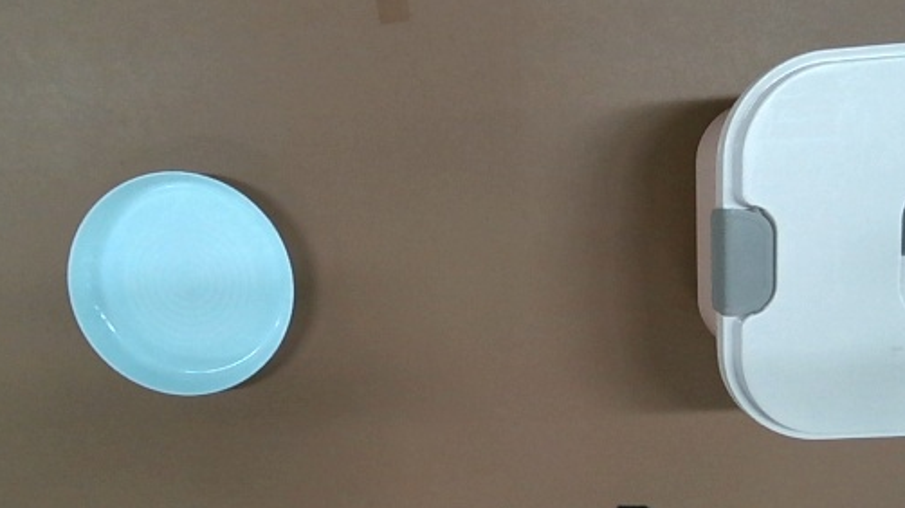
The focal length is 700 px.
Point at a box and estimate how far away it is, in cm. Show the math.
Pixel: (857, 272)
Edge pixels: (863, 47), (863, 436)
Span in pixels = 436 − 47 = 389 px
True span ≈ 23.5 cm
Depth = focal length × true span ÷ span in pixels = 700 × 23.5 ÷ 389 = 42.3 cm
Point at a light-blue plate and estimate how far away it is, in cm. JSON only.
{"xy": [182, 283], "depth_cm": 58.0}
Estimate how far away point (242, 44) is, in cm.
55.0
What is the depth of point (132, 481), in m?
0.61
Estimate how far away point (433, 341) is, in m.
0.58
